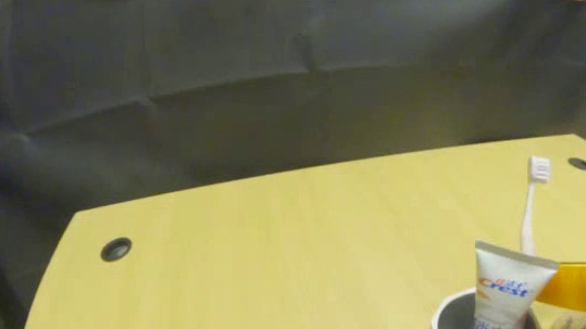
The real-world distance between the spot at column 416, row 150 and the spot at column 494, row 34 is approximately 32.7 cm.
The real-world distance between the spot at column 371, row 35 and the spot at column 521, row 121 is approximately 41.1 cm.
Relative to the camera, the spot at column 371, row 35 is deeper than the spot at column 99, row 276 by 11.4 cm.
In the real scene, the spot at column 99, row 276 and the spot at column 577, row 205 are separated by 79.3 cm, point to point.
